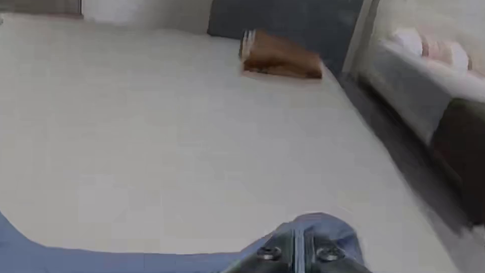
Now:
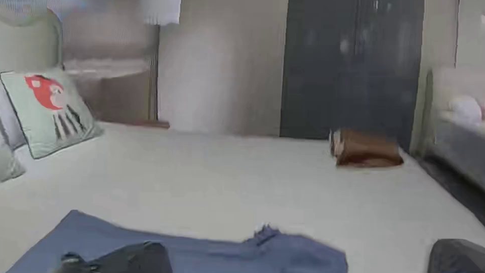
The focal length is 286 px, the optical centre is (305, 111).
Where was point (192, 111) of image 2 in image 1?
[114, 3]
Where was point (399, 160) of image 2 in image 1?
[317, 74]
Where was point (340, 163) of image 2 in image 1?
[246, 67]
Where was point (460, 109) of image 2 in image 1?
[401, 40]
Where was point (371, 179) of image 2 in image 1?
[276, 91]
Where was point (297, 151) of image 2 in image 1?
[202, 50]
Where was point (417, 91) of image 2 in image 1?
[360, 12]
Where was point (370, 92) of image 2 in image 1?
[310, 4]
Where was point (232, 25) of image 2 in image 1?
out of view
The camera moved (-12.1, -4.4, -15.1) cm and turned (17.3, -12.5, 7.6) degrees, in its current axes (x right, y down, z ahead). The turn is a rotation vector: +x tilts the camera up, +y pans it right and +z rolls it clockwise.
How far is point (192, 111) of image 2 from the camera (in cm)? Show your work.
Same point in image 1: (114, 3)
Lens distortion: too large to triangulate
Estimated depth ~ 291.8 cm
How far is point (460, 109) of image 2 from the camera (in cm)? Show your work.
Same point in image 1: (401, 40)
Lens distortion: too large to triangulate
Estimated depth ~ 253.8 cm
